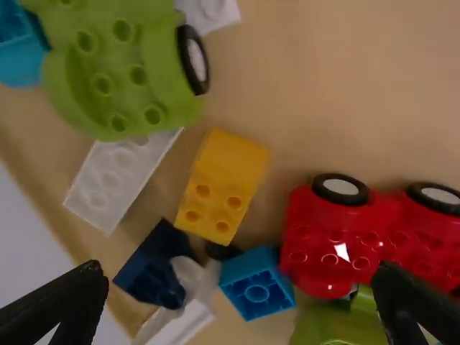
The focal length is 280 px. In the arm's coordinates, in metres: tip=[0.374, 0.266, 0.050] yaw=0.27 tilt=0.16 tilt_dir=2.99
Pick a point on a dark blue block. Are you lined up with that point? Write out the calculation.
Dark blue block: at (154, 267)
Where the gripper would land: (252, 207)
Gap right in the image: about -0.051 m
Gap up in the image: about -0.033 m
Image right, in the arm's axes = (cos(yaw), sin(yaw)) = (cos(0.27), sin(0.27)) = (0.964, 0.267)
Image up, in the arm's axes = (-sin(yaw), cos(yaw)) = (-0.267, 0.964)
Move = gap right * image right + gap up * image up = -0.051 * (0.964, 0.267) + (-0.033) * (-0.267, 0.964) = (-0.040, -0.045) m
Target = tip + move = (0.374, 0.266) + (-0.040, -0.045) = (0.334, 0.221) m
Length of the move = sqrt((-0.040)^2 + (-0.045)^2) = 0.060 m
Lined up (within 0.02 m)? 0.060 >= 0.02, so no
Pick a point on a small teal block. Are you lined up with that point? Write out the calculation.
Small teal block: at (256, 284)
Where the gripper would land: (252, 207)
Gap right in the image: about 0.004 m
Gap up in the image: about -0.043 m
Image right, in the arm's axes = (cos(yaw), sin(yaw)) = (cos(0.27), sin(0.27)) = (0.964, 0.267)
Image up, in the arm's axes = (-sin(yaw), cos(yaw)) = (-0.267, 0.964)
Move = gap right * image right + gap up * image up = 0.004 * (0.964, 0.267) + (-0.043) * (-0.267, 0.964) = (0.015, -0.040) m
Target = tip + move = (0.374, 0.266) + (0.015, -0.040) = (0.389, 0.226) m
Length of the move = sqrt(0.015^2 + (-0.040)^2) = 0.043 m
Lined up (within 0.02 m)? 0.043 >= 0.02, so no
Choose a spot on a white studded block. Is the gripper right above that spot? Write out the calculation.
White studded block: at (118, 176)
Where the gripper would land: (252, 207)
Gap right in the image: about -0.073 m
Gap up in the image: about 0.011 m
Image right, in the arm's axes = (cos(yaw), sin(yaw)) = (cos(0.27), sin(0.27)) = (0.964, 0.267)
Image up, in the arm's axes = (-sin(yaw), cos(yaw)) = (-0.267, 0.964)
Move = gap right * image right + gap up * image up = -0.073 * (0.964, 0.267) + 0.011 * (-0.267, 0.964) = (-0.073, -0.009) m
Target = tip + move = (0.374, 0.266) + (-0.073, -0.009) = (0.301, 0.257) m
Length of the move = sqrt((-0.073)^2 + (-0.009)^2) = 0.074 m
Lined up (within 0.02 m)? 0.074 >= 0.02, so no
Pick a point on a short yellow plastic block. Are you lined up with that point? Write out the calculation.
Short yellow plastic block: at (224, 180)
Where the gripper would land: (252, 207)
Gap right in the image: about -0.014 m
Gap up in the image: about 0.014 m
Image right, in the arm's axes = (cos(yaw), sin(yaw)) = (cos(0.27), sin(0.27)) = (0.964, 0.267)
Image up, in the arm's axes = (-sin(yaw), cos(yaw)) = (-0.267, 0.964)
Move = gap right * image right + gap up * image up = -0.014 * (0.964, 0.267) + 0.014 * (-0.267, 0.964) = (-0.017, 0.010) m
Target = tip + move = (0.374, 0.266) + (-0.017, 0.010) = (0.357, 0.276) m
Length of the move = sqrt((-0.017)^2 + 0.010^2) = 0.01972 m
Lined up (within 0.02 m)? 0.01972 < 0.02, so yes
